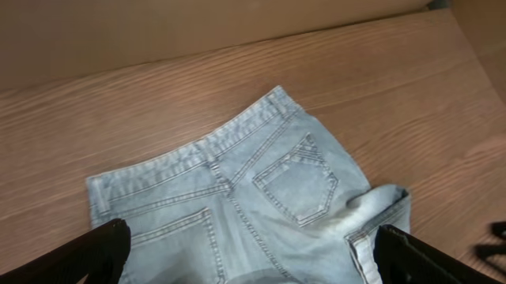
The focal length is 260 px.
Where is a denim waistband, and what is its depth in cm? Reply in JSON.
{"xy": [162, 168], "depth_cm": 38.2}
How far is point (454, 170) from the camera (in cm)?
57.6
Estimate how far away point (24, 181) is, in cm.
32.5
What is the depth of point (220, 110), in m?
0.435
